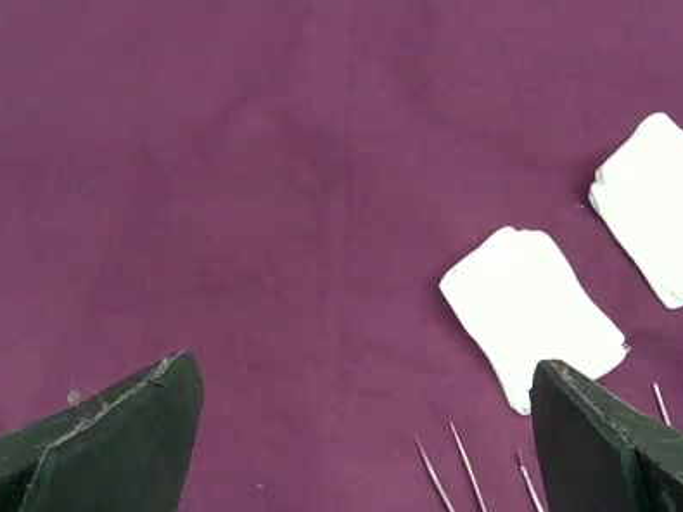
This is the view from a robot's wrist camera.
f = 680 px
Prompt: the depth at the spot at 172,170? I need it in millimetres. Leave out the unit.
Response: 312

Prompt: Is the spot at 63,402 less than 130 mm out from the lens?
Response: no

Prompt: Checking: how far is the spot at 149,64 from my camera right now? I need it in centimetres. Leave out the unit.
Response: 32.4

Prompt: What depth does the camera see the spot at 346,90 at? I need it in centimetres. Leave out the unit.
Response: 31.6

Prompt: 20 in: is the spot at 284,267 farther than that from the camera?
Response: no

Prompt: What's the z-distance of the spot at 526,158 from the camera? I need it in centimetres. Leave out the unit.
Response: 30.5

